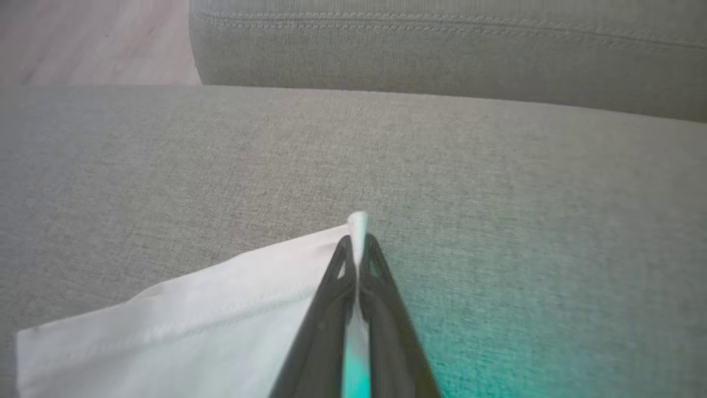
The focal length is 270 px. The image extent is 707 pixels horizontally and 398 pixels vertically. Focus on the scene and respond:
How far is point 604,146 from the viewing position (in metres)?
0.12

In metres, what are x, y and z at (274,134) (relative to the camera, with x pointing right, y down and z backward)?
(-0.041, -0.045, -0.140)

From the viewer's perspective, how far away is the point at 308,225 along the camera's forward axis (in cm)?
11.5

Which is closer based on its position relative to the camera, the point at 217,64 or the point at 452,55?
the point at 452,55

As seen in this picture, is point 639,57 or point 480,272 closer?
point 480,272

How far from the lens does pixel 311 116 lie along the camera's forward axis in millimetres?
144

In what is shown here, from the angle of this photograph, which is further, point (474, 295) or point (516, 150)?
point (516, 150)

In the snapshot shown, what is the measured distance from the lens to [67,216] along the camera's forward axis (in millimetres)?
132

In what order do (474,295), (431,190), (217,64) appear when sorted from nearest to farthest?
(474,295) < (431,190) < (217,64)

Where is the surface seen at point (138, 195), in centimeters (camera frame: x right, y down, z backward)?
(-10.6, -1.3, -13.2)

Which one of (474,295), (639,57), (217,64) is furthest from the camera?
(217,64)

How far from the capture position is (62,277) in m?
0.12

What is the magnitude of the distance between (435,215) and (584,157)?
0.07m

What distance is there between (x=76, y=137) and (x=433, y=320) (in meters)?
0.22

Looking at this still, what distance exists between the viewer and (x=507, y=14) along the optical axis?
0.20m

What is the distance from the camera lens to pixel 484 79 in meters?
0.23

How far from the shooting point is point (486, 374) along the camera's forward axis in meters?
0.09

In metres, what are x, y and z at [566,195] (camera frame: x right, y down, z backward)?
(0.088, -0.011, -0.110)

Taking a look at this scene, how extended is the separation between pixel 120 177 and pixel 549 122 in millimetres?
219

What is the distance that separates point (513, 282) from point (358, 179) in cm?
7.4

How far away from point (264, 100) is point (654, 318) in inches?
7.71

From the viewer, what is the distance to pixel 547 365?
0.281 feet
